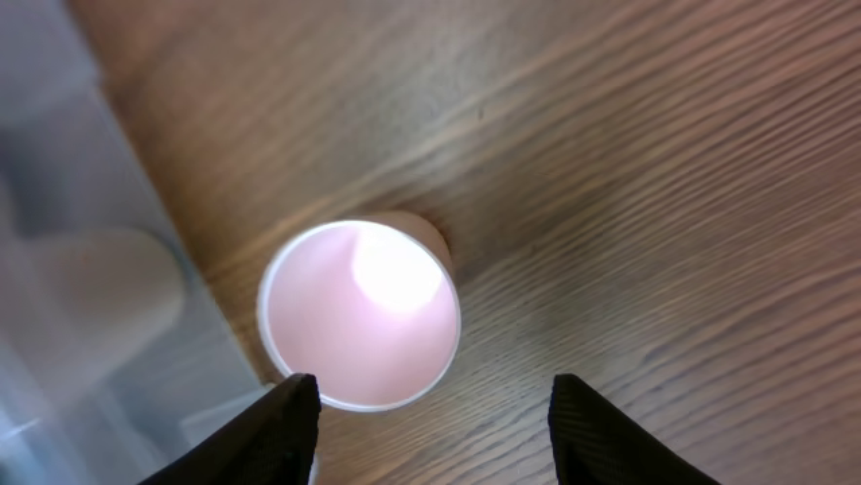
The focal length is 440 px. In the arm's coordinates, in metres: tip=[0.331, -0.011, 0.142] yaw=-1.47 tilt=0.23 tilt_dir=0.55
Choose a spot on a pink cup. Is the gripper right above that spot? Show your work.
Pink cup: at (357, 298)
Where the gripper would land: (455, 251)
Error right in the picture ≈ -0.051 m
Error up in the picture ≈ -0.024 m
Picture right, in the arm's axes = (cos(yaw), sin(yaw)) = (cos(-1.47), sin(-1.47)) = (0.101, -0.995)
Picture up, in the arm's axes = (-sin(yaw), cos(yaw)) = (0.995, 0.101)
Move = error right × picture right + error up × picture up = -0.051 × (0.101, -0.995) + (-0.024) × (0.995, 0.101) = (-0.029, 0.048) m
Target = tip + move = (0.331, -0.011) + (-0.029, 0.048) = (0.302, 0.037) m
Length of the move = √((-0.029)² + 0.048²) = 0.056 m
Lined up (within 0.02 m)? 0.056 ≥ 0.02, so no
